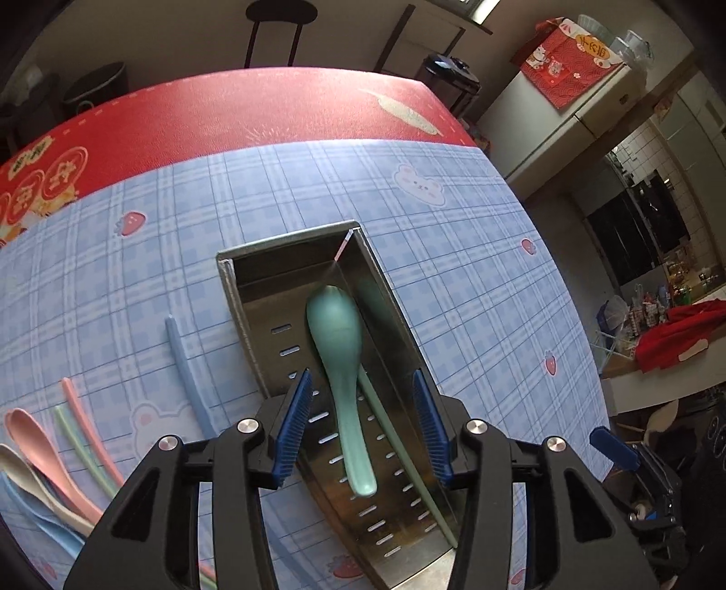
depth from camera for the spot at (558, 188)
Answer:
1727 millimeters
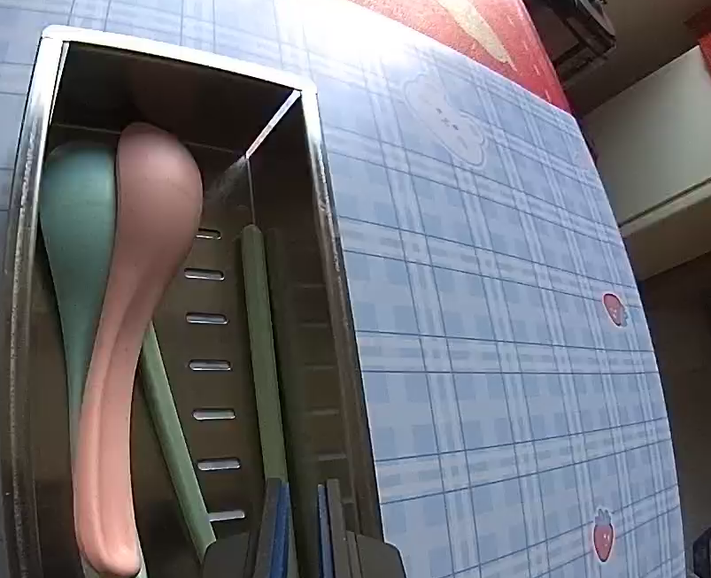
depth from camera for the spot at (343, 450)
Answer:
144 millimeters
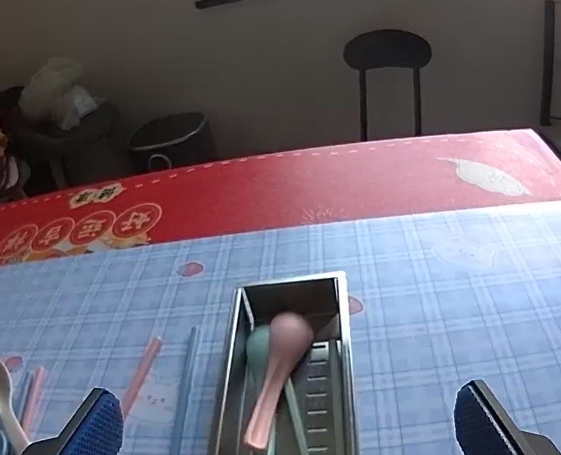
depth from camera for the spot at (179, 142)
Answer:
1216 millimeters
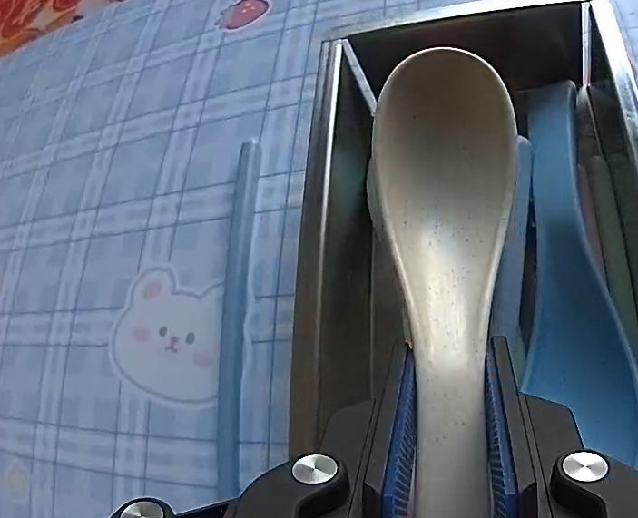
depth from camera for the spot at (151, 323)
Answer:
211 millimeters
